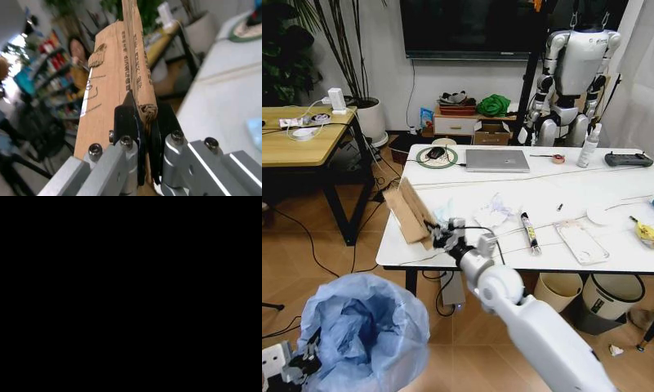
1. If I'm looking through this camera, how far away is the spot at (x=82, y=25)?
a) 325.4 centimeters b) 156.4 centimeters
a)
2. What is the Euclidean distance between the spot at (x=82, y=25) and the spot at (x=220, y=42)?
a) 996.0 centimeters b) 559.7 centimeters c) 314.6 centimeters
c)
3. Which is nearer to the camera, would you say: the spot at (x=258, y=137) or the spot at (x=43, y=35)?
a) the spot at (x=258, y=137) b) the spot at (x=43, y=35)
a)
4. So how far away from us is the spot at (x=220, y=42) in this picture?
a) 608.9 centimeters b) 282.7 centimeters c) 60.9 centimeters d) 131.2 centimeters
c)
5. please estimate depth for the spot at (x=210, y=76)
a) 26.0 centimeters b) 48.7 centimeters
b)
